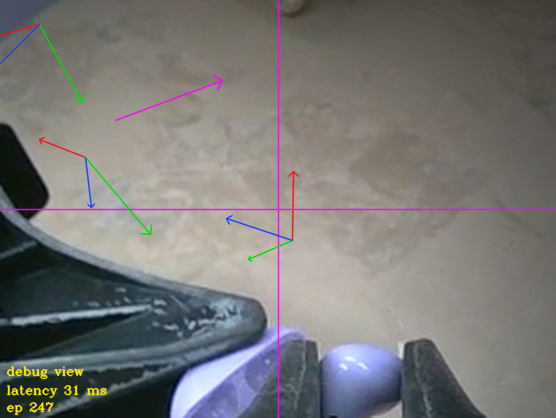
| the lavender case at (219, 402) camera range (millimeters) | 221 |
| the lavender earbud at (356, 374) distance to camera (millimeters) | 135 |
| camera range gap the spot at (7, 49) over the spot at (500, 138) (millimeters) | 202 |
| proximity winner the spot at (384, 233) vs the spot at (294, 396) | spot at (294, 396) |
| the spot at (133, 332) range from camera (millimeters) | 237 |
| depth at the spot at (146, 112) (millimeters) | 540 |
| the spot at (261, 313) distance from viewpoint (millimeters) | 232 |
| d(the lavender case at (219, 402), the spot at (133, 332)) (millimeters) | 34 |
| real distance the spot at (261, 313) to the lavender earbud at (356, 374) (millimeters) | 98 |
